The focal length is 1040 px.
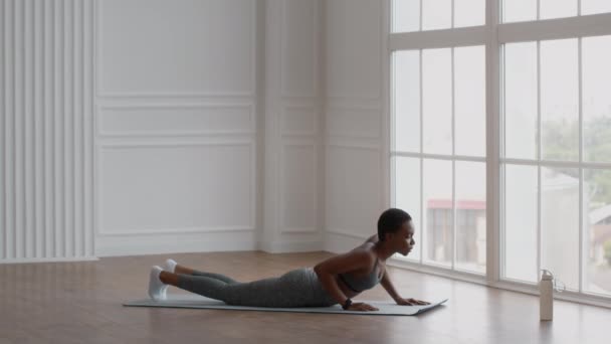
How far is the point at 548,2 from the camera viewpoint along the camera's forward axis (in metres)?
6.54

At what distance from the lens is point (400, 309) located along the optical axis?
236 inches

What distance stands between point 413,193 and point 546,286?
2.05 meters

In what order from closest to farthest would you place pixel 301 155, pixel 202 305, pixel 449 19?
pixel 202 305 → pixel 449 19 → pixel 301 155

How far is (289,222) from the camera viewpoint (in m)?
8.73

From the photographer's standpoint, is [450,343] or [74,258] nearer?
[450,343]

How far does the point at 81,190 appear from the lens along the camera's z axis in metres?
8.13

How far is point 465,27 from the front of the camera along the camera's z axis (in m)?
7.16

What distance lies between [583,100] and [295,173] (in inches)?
119

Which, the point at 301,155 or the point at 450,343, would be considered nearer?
the point at 450,343

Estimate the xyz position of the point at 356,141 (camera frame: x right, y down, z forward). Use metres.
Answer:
(0.40, -0.24, 8.31)

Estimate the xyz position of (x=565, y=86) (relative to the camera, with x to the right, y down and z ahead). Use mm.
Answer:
(1598, -529, 6410)

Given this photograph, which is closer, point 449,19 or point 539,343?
point 539,343

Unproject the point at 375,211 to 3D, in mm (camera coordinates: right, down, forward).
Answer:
(542, 308, 8086)

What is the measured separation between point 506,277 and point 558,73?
141cm

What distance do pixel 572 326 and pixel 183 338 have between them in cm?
209

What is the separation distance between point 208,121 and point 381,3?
5.72ft

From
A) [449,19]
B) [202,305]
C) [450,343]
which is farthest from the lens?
[449,19]

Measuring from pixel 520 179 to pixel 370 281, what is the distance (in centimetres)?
151

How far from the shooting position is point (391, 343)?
5164 mm

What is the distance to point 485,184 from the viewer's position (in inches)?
278

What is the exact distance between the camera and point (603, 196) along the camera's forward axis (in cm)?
618

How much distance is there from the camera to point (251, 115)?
8.73m
